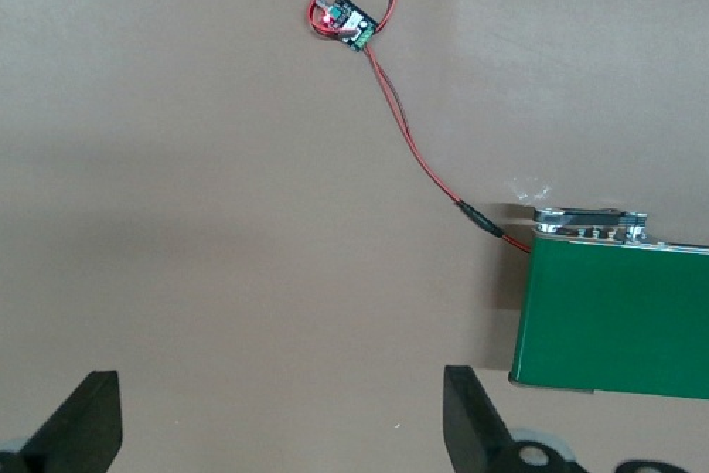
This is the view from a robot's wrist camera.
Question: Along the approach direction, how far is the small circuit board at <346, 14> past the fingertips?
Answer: 39.8 centimeters.

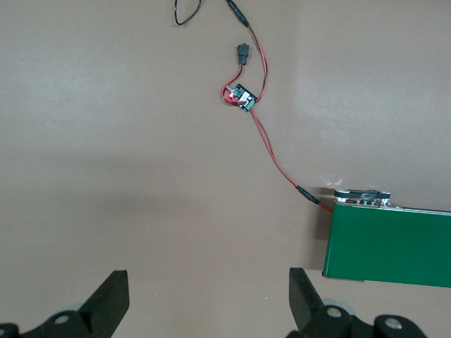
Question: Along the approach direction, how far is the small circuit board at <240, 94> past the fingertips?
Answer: 39.8 centimeters.

